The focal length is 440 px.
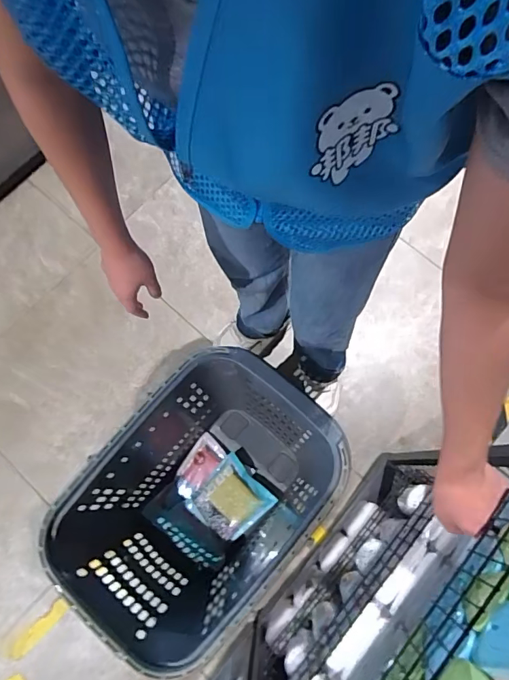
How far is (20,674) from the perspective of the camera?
107.8 cm

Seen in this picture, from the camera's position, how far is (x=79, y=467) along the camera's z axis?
1192mm

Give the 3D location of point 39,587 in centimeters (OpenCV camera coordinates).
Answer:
(-55.6, 64.3, 112.6)

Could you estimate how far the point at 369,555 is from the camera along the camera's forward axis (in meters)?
0.697

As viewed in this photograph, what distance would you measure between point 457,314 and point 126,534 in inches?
36.13

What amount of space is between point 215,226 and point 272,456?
644mm

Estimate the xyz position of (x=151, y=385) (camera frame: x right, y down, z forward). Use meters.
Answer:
(-0.287, 0.128, 1.239)

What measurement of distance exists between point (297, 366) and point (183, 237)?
547mm

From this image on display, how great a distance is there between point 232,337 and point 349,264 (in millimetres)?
654

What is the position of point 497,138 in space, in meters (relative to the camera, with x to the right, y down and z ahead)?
(0.105, -0.086, 0.192)

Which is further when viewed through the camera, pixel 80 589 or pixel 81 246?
pixel 81 246

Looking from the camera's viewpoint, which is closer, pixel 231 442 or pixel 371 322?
pixel 231 442

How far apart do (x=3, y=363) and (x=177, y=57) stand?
1267 millimetres

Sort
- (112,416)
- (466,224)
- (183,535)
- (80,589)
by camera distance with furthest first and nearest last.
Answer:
(112,416) → (183,535) → (80,589) → (466,224)

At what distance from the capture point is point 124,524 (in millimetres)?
991

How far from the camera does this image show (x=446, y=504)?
43.1cm

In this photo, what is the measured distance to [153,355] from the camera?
1.257 metres

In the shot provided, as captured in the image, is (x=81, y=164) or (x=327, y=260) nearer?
(x=81, y=164)

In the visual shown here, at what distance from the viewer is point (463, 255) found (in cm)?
30.4

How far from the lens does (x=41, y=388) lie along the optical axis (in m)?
1.273

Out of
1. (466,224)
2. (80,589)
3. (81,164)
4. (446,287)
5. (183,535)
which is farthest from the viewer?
(183,535)

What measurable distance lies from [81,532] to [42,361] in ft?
2.017

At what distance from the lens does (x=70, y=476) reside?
118.3 centimetres
